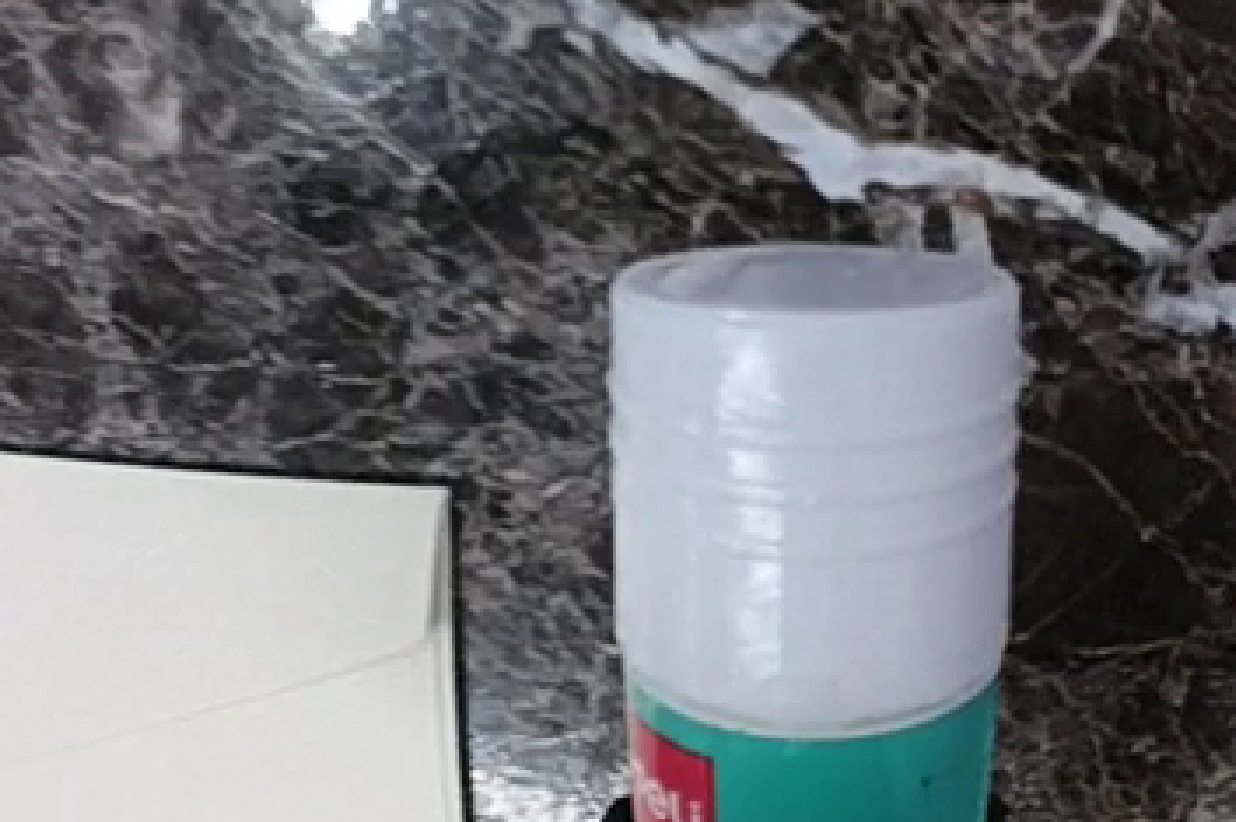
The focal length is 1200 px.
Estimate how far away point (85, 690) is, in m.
0.131
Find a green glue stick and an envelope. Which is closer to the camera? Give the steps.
Green glue stick: at (814, 397), depth ≈ 5.9 cm
Envelope: at (89, 743), depth ≈ 13.1 cm
Compare the depths: 5.9 < 13.1
Answer: green glue stick
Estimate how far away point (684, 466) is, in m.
0.061
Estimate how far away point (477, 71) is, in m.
0.133
